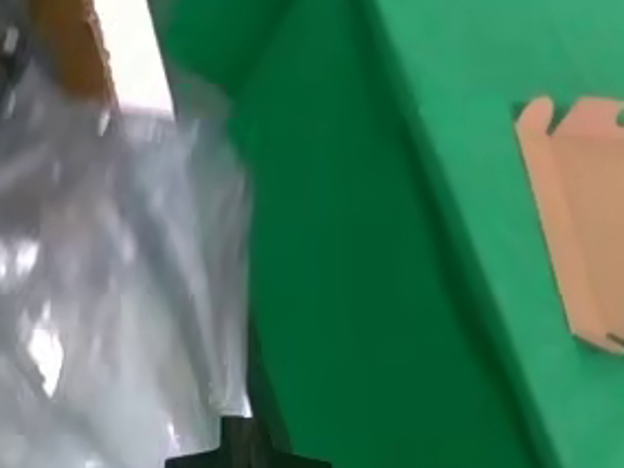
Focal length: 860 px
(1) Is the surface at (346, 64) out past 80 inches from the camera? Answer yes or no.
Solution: No.
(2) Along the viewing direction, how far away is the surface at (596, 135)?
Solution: 40.2 inches.
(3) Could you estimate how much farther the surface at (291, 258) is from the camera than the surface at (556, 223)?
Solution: 6.6 inches.
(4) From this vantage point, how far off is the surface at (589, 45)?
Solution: 45.1 inches.
